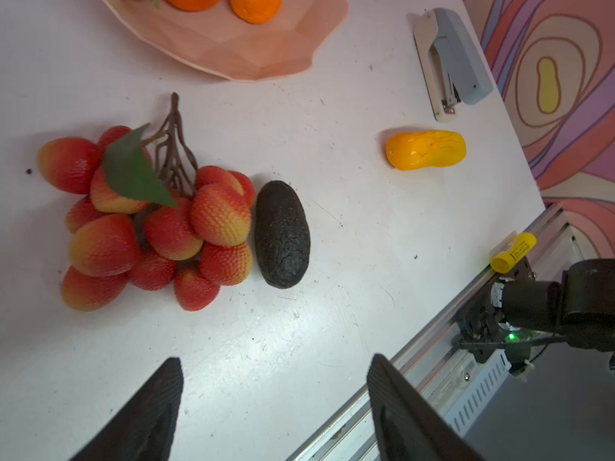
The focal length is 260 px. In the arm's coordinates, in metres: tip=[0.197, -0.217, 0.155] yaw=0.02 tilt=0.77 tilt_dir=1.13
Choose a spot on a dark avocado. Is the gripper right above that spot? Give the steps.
Dark avocado: pixel (281, 224)
Where the gripper would land: (202, 323)
Error right in the picture: about 0.055 m
Error up in the picture: about 0.077 m
Picture right, in the arm's axes = (cos(yaw), sin(yaw)) = (cos(0.02), sin(0.02)) = (1.000, 0.020)
Picture up, in the arm's axes = (-sin(yaw), cos(yaw)) = (-0.020, 1.000)
Move = error right * picture right + error up * picture up = 0.055 * (1.000, 0.020) + 0.077 * (-0.020, 1.000) = (0.053, 0.078) m
Goal = tip + move = (0.197, -0.217) + (0.053, 0.078) = (0.250, -0.139) m
Distance to move = sqrt(0.053^2 + 0.078^2) = 0.094 m
Lined up (within 0.02 m)? 0.094 >= 0.02, so no
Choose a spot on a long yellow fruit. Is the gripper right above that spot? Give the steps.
Long yellow fruit: pixel (437, 148)
Where the gripper would land: (202, 323)
Error right in the picture: about 0.275 m
Error up in the picture: about 0.187 m
Picture right, in the arm's axes = (cos(yaw), sin(yaw)) = (cos(0.02), sin(0.02)) = (1.000, 0.020)
Picture up, in the arm's axes = (-sin(yaw), cos(yaw)) = (-0.020, 1.000)
Move = error right * picture right + error up * picture up = 0.275 * (1.000, 0.020) + 0.187 * (-0.020, 1.000) = (0.271, 0.193) m
Goal = tip + move = (0.197, -0.217) + (0.271, 0.193) = (0.468, -0.024) m
Distance to move = sqrt(0.271^2 + 0.193^2) = 0.333 m
Lined up (within 0.02 m)? 0.333 >= 0.02, so no
